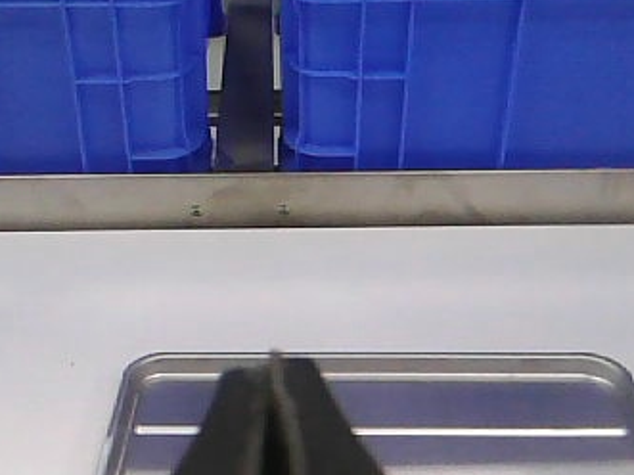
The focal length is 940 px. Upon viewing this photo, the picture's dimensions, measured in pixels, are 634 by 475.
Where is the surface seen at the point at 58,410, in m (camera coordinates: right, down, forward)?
(-0.120, 0.080, 0.438)

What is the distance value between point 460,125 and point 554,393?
0.671ft

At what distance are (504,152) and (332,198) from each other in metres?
0.11

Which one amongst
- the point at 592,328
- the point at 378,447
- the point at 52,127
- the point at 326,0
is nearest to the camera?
the point at 378,447

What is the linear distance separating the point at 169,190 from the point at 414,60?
0.17 metres

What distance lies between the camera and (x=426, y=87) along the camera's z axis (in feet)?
1.90

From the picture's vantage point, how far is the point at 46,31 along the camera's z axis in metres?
0.55

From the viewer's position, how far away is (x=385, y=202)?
61.2 cm

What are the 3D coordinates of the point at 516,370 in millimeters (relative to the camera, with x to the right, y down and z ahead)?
(94, 63, 464)

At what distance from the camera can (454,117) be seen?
0.59m

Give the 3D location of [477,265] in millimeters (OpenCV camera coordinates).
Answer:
(94, 16, 562)

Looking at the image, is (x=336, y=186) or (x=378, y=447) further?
(x=336, y=186)

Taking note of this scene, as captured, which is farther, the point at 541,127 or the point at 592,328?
the point at 541,127

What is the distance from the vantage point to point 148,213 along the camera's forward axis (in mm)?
609

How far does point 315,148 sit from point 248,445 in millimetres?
517

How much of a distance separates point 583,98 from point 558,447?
0.818 feet

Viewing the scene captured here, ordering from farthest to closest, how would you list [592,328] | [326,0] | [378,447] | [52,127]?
[52,127] → [326,0] → [592,328] → [378,447]

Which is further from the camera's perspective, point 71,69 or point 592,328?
point 71,69

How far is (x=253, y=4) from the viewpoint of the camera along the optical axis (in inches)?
34.52

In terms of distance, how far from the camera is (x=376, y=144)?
603 millimetres

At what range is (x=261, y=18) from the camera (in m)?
0.84

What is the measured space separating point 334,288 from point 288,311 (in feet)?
0.12

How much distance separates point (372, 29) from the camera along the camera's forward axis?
0.56m
